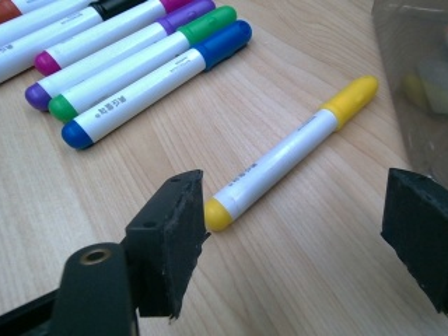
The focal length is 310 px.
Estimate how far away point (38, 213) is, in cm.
14.3
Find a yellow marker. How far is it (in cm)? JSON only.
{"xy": [238, 195], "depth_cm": 14.4}
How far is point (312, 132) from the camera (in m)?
0.168
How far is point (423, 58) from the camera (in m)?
0.225
